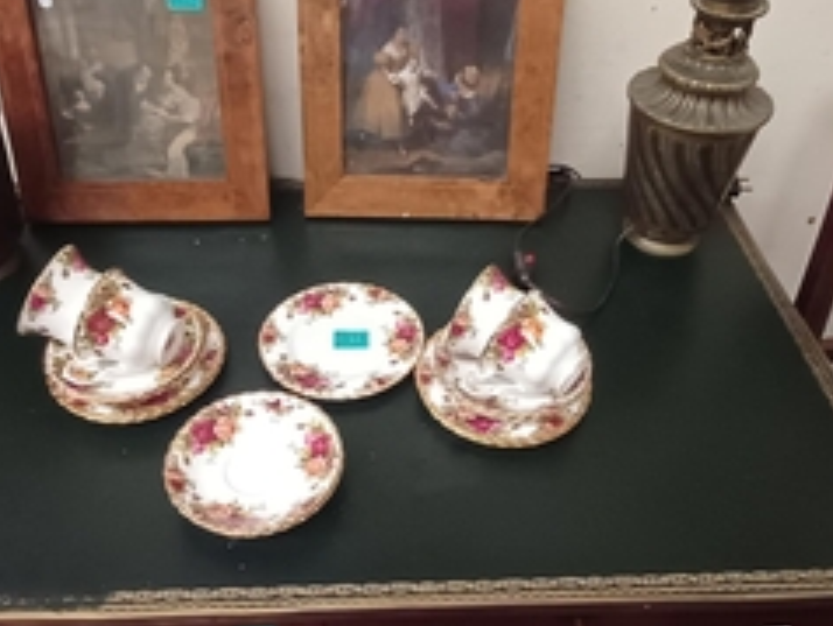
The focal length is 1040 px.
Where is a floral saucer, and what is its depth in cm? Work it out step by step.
Pixel: (145, 386)
Endpoints: (54, 400), (225, 347)
Apparent size = sqrt((225 - 54)^2 + (400 - 347)^2) = 179 px
Physical size: about 16.0 cm
Distance from the camera = focal length * physical size / apparent size = 1040 * 16.0 / 179 = 93.0 cm
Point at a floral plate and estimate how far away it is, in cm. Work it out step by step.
Pixel: (253, 463)
Endpoints: (162, 484), (341, 442)
Apparent size = sqrt((341 - 162)^2 + (484 - 442)^2) = 184 px
Physical size: about 15.5 cm
Distance from the camera = focal length * physical size / apparent size = 1040 * 15.5 / 184 = 87.6 cm
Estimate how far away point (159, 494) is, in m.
0.862
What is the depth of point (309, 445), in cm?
88.8
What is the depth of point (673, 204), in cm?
104.4
